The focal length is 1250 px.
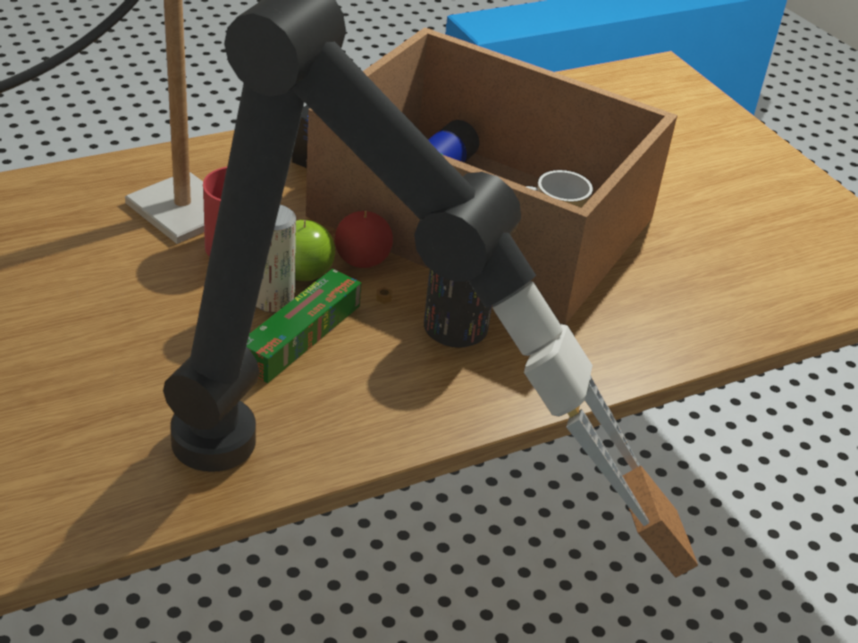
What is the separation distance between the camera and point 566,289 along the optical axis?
5.137 ft

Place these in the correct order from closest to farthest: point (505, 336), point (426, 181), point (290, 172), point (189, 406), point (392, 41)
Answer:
point (426, 181) < point (189, 406) < point (505, 336) < point (290, 172) < point (392, 41)

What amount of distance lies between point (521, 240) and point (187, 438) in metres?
0.491

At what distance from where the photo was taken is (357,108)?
3.397 ft

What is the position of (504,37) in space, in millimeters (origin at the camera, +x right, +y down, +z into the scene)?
(166, -623, 2742)

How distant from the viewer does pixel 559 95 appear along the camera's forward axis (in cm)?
176.2

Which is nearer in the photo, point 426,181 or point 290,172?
point 426,181

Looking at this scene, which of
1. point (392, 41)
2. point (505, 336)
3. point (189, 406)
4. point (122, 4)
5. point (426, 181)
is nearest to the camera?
point (426, 181)

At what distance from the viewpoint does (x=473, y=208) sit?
1.083 meters

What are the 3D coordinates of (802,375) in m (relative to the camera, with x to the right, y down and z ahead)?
(0.799, 0.116, 2.676)

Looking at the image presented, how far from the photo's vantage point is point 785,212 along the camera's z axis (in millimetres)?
1846

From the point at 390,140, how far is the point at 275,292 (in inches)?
20.85

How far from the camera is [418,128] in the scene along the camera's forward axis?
75.67 inches

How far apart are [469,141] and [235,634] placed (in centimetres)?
89.0

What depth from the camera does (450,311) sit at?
1505 millimetres

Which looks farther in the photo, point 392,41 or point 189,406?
point 392,41

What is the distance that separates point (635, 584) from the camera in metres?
2.199

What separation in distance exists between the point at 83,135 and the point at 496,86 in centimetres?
166.5

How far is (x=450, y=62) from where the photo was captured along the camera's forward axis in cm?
182.7

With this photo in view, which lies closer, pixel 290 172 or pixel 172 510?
pixel 172 510

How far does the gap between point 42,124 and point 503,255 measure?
2.371 metres

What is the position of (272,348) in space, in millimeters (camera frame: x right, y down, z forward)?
(-183, 32, 1456)

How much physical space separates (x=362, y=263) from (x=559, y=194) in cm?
31.4
